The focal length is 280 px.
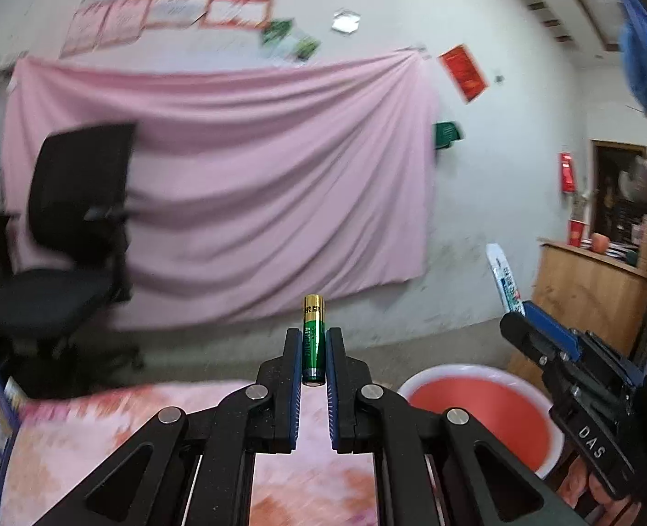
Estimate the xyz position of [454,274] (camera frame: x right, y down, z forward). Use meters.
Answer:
(0.753, 0.062, 1.506)

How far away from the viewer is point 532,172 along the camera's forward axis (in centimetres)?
167.0

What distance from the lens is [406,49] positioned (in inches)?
42.09

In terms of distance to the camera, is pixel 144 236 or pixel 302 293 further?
pixel 302 293

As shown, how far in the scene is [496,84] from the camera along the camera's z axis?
1.351 meters

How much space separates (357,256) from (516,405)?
868 mm

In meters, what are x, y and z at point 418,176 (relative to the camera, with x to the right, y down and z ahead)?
(0.425, -0.381, 1.163)

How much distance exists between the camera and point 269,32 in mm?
848

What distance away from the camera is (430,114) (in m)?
1.118

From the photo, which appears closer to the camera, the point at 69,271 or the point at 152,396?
the point at 152,396

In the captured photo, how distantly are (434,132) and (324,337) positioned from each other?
1313mm

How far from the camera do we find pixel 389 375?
1.176 m

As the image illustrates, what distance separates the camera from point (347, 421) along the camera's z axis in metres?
0.069

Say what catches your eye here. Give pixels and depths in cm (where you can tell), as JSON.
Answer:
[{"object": "bed", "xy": [61, 424]}, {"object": "black office chair", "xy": [75, 231], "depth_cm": 63.4}, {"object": "red basin", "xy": [483, 410], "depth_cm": 39.8}, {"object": "pink sheet", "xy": [263, 176], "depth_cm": 94.6}]

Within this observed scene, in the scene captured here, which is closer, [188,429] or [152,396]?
[188,429]

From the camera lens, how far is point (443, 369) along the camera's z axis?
1.403 ft

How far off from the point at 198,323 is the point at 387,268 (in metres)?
0.824

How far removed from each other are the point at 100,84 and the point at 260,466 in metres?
1.177
